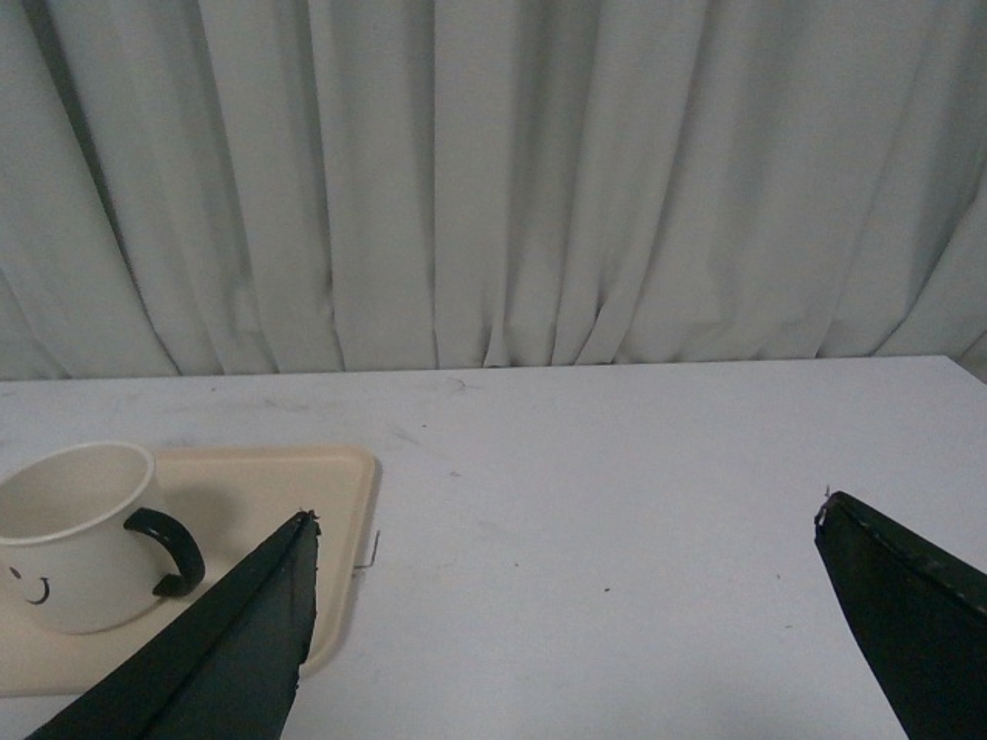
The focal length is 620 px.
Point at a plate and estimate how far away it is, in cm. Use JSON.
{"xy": [332, 511], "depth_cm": 48.0}
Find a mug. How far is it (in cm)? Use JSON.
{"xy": [77, 537], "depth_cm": 34.1}
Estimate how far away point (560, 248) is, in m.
0.580
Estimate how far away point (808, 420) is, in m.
0.583
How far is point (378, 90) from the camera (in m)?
0.482
